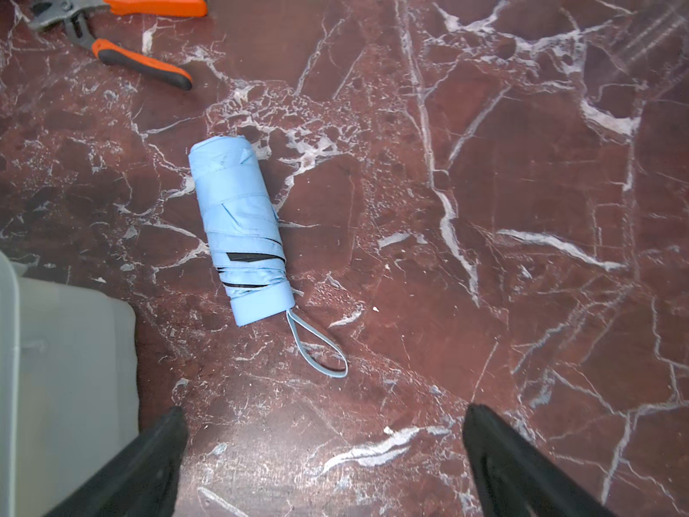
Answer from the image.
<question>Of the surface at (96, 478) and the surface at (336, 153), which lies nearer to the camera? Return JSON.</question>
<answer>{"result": "surface at (96, 478)"}</answer>
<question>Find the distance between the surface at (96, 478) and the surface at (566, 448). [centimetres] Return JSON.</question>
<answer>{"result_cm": 35.3}</answer>
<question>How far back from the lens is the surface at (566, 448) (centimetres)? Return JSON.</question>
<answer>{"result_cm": 27.7}</answer>
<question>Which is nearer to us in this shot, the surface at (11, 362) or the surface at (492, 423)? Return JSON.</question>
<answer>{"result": "surface at (492, 423)"}</answer>
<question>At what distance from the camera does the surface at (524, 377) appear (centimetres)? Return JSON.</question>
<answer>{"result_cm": 28.4}</answer>
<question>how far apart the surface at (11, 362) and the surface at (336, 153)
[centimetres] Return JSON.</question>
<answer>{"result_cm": 27.4}</answer>
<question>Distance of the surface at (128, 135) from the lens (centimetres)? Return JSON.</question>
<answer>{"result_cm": 28.8}</answer>
